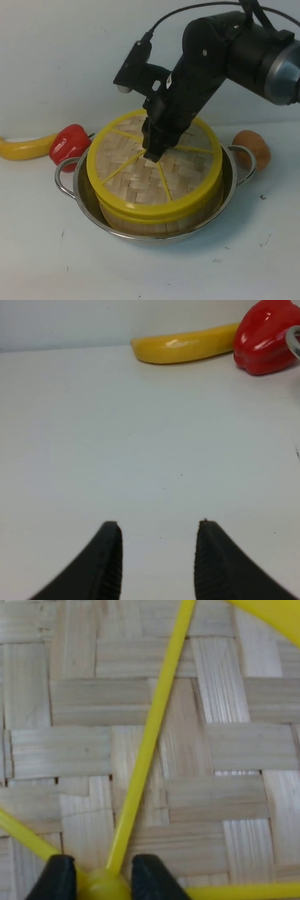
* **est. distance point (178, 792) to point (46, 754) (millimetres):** 33
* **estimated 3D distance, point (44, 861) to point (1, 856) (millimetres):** 10
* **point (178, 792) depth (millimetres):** 117
